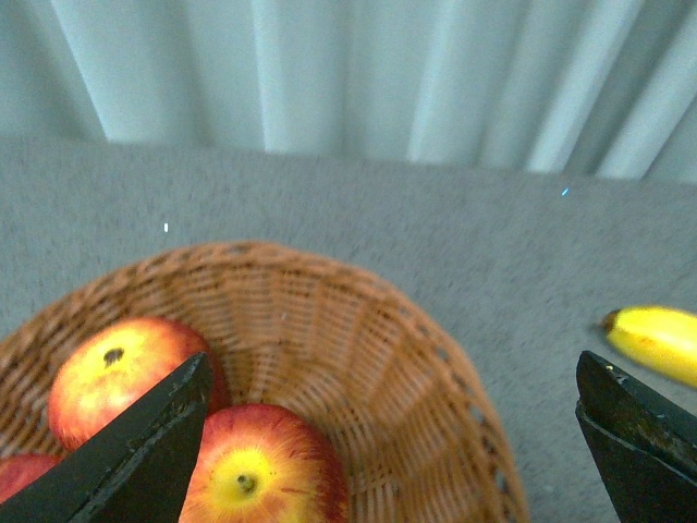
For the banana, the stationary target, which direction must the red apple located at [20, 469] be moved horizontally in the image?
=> Right
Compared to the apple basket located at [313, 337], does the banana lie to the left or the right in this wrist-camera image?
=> Right
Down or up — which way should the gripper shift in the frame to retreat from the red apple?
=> Up
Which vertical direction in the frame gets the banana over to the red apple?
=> Down
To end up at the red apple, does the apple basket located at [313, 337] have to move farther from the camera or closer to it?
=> Closer
